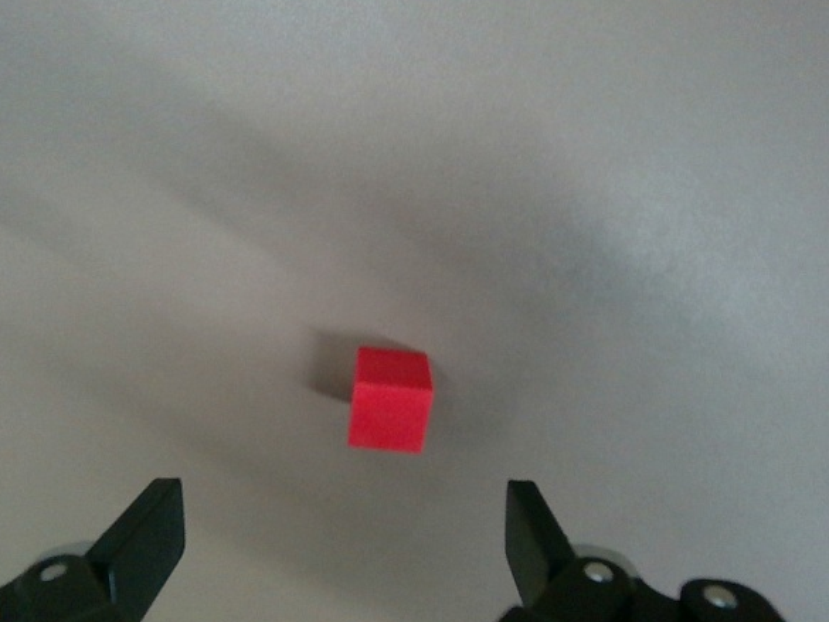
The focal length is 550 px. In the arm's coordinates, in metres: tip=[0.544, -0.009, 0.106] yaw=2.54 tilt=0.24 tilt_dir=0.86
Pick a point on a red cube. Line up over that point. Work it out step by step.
Red cube: at (388, 398)
Spot straight below the gripper: (359, 398)
Offset right in the image ≈ 0.014 m
Offset up in the image ≈ 0.000 m
Image right, in the arm's axes = (cos(yaw), sin(yaw)) = (cos(2.54), sin(2.54)) = (-0.824, 0.566)
Image up, in the arm's axes = (-sin(yaw), cos(yaw)) = (-0.566, -0.824)
Move = offset right × image right + offset up × image up = 0.014 × (-0.824, 0.566) + 0.000 × (-0.566, -0.824) = (-0.012, 0.008) m
Goal = tip + move = (0.544, -0.009) + (-0.012, 0.008) = (0.532, -0.001) m
Distance to move = √((-0.012)² + 0.008²) = 0.014 m
Lined up already (within 0.02 m)? 0.014 < 0.02, so yes
